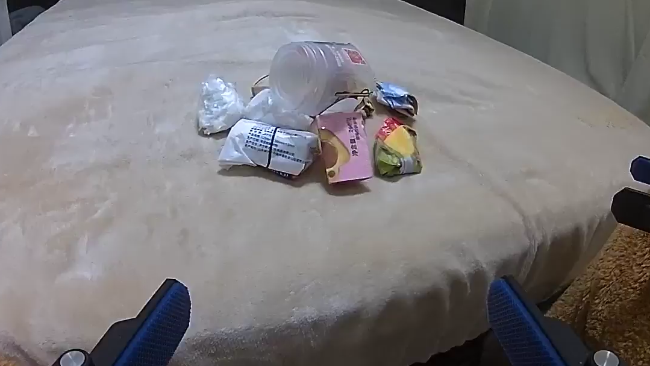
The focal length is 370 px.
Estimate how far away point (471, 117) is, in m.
0.49
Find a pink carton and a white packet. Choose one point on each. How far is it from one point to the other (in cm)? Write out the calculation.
Pink carton: pixel (347, 155), depth ≈ 31.9 cm
White packet: pixel (253, 144), depth ≈ 30.9 cm
Offset across the image ≈ 8.0 cm
Depth offset = 31.9 − 30.9 = 1.0 cm
Straight-line distance = √(offset across the image² + depth offset²) = √(8.0² + 1.0²) = 8.1 cm
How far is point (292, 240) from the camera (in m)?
0.27
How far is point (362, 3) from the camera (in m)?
1.26
